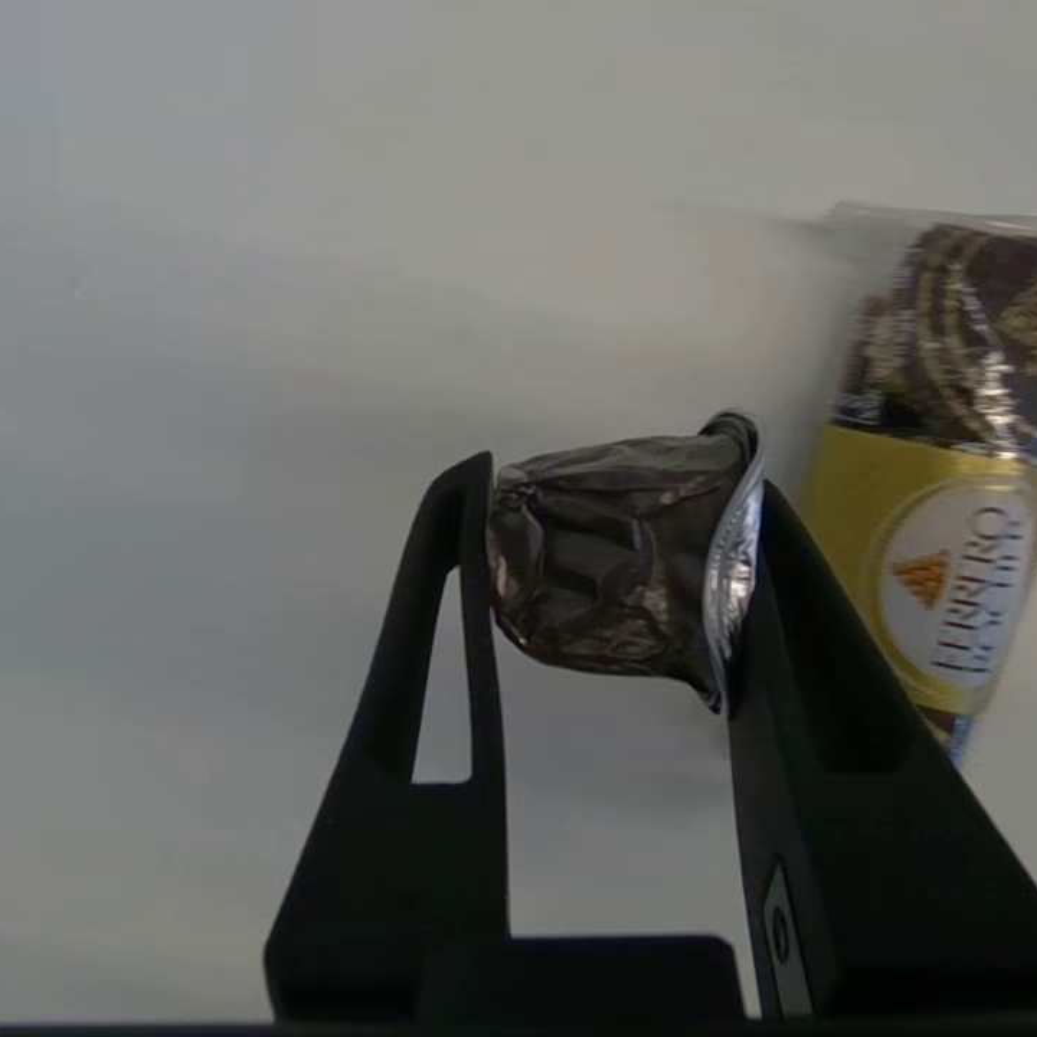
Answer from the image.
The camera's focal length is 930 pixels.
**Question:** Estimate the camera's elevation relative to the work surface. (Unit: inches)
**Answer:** 7.5 inches

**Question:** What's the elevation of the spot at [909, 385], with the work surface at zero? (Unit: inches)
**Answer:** 1.0 inches

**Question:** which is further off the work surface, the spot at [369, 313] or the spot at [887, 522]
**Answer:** The spot at [887, 522]

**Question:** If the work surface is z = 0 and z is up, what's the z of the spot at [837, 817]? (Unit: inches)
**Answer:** 4.7 inches

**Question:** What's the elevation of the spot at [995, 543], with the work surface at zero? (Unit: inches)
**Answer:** 1.3 inches

